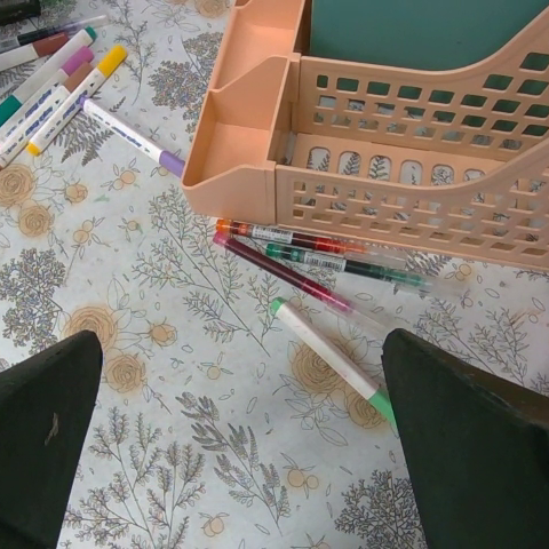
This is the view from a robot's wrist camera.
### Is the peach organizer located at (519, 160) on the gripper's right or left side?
right

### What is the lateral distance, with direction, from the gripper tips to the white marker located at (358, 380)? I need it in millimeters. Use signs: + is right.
+78

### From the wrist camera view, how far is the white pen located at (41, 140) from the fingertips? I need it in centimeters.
33.6

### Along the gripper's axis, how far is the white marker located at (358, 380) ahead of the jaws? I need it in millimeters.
79

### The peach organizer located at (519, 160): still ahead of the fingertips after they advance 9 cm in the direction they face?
Yep.

